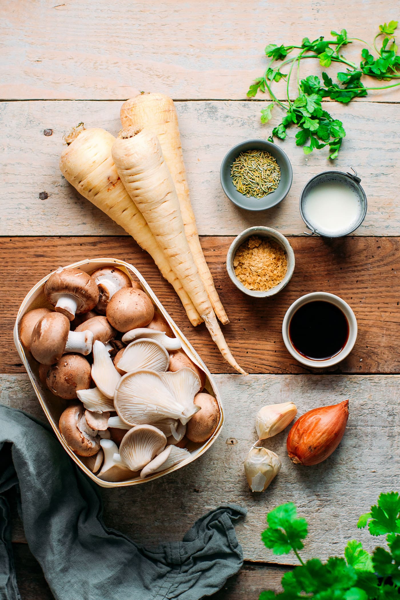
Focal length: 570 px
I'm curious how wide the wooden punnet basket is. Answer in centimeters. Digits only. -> 13.2
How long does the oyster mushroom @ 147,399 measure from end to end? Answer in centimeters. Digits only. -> 6.4
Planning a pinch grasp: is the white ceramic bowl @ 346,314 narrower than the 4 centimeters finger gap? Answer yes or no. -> No
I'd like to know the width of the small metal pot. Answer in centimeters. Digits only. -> 5.9
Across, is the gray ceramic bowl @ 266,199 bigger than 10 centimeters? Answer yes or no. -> No
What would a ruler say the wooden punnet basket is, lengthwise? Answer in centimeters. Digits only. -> 19.7
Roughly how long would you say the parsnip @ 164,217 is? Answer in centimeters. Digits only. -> 23.0
